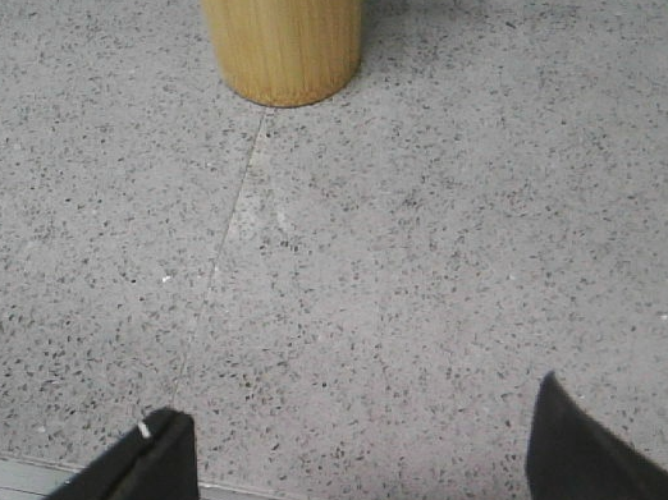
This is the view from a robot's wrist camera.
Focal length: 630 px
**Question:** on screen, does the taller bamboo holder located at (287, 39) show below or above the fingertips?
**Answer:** Above.

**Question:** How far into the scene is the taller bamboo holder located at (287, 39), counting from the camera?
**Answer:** 295 mm.

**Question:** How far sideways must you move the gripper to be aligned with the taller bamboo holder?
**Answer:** Left: 32 mm.

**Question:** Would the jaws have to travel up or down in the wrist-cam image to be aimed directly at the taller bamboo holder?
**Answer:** Up.

